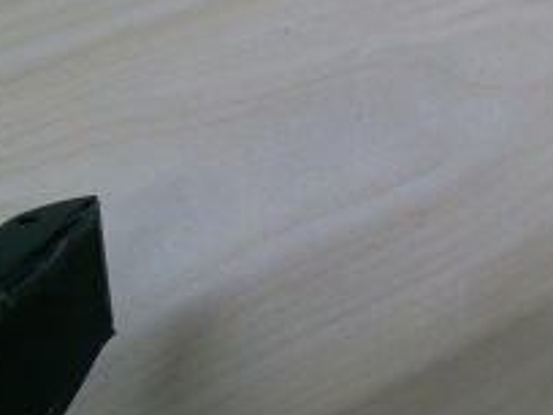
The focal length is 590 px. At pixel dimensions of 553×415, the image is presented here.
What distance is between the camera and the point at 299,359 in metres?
0.11

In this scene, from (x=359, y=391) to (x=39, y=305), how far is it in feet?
0.20

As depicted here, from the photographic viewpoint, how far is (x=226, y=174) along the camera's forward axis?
0.12m

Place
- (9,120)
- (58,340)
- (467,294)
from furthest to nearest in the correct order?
1. (9,120)
2. (467,294)
3. (58,340)

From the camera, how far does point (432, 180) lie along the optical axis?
12.1 cm

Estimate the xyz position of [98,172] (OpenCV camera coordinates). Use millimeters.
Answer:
(-37, -8, 128)

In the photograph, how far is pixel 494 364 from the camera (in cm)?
10.8

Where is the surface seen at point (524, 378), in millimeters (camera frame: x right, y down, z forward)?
(47, 32, 107)

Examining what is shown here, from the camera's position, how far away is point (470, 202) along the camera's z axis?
118mm

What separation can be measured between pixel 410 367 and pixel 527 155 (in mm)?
51

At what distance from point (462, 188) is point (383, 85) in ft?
0.10

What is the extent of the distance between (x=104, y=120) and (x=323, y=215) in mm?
53

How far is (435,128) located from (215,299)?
0.191 ft

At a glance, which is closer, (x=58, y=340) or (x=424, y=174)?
(x=58, y=340)

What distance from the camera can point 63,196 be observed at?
0.419ft

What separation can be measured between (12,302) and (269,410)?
0.184 ft

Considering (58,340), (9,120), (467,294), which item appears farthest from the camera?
(9,120)

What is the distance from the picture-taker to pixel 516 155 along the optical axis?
121 mm

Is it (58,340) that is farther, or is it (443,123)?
(443,123)

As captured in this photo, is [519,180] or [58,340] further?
[519,180]

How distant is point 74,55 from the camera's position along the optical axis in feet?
0.45

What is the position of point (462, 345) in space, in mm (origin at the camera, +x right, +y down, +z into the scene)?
(36, 26, 110)

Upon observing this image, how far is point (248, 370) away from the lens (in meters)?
0.11
